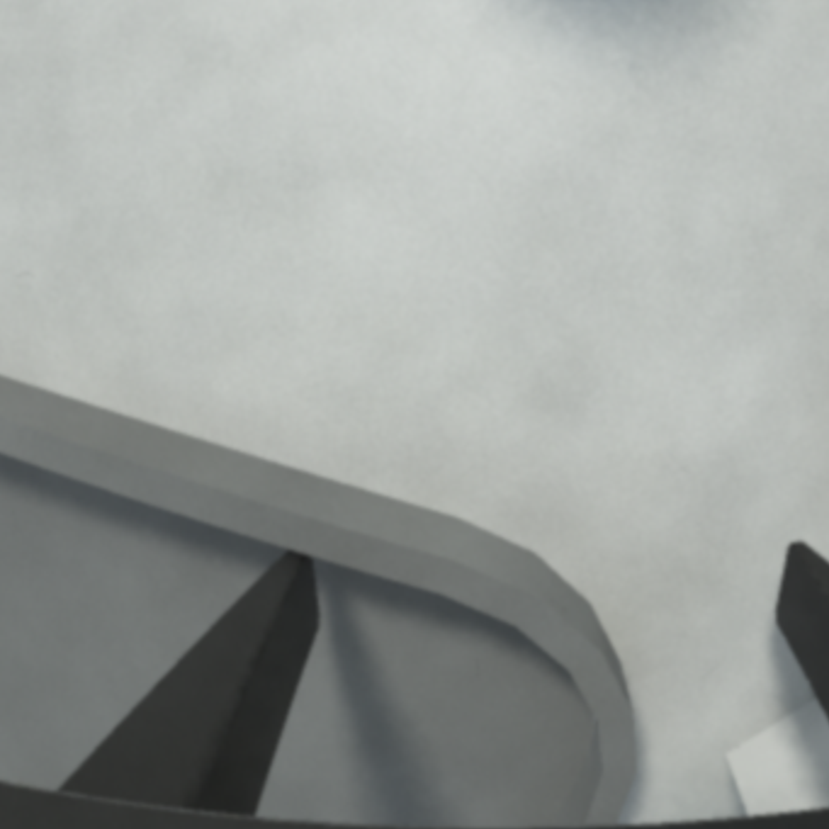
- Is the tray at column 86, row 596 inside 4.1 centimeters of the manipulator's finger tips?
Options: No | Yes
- No
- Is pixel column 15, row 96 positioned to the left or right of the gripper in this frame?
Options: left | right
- left
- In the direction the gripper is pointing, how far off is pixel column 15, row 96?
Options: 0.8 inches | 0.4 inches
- 0.4 inches
